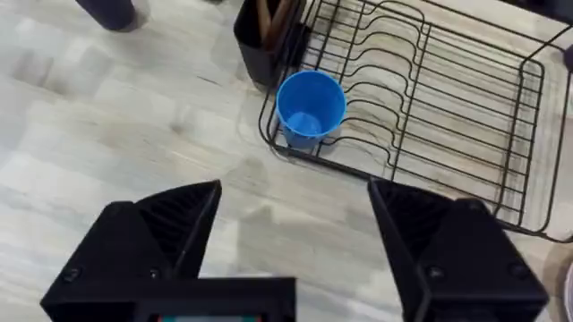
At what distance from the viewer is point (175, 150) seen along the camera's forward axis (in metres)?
0.453

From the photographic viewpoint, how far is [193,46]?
1.597 ft

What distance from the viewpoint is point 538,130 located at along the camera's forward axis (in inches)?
19.95

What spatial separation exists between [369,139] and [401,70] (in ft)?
0.412

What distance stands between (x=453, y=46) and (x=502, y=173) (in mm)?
214

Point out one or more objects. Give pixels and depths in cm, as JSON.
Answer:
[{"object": "blue cup", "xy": [309, 107], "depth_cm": 44.5}, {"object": "rack", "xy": [448, 117], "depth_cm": 49.7}]

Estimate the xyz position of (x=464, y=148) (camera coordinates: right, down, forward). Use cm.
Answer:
(25.9, -1.2, 48.9)

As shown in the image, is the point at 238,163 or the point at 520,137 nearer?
the point at 238,163

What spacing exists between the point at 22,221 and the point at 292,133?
1.200 ft

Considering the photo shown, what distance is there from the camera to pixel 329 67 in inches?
19.61

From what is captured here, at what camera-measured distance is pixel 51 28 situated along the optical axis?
474mm

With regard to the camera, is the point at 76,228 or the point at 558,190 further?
the point at 558,190

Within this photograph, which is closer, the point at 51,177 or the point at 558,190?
the point at 51,177

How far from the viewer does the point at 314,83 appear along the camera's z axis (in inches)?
14.98

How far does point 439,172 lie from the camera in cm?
47.8

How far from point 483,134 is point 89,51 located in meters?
0.596

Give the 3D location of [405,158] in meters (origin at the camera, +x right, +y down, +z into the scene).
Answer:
(0.167, 0.004, 0.478)

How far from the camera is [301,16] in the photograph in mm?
479
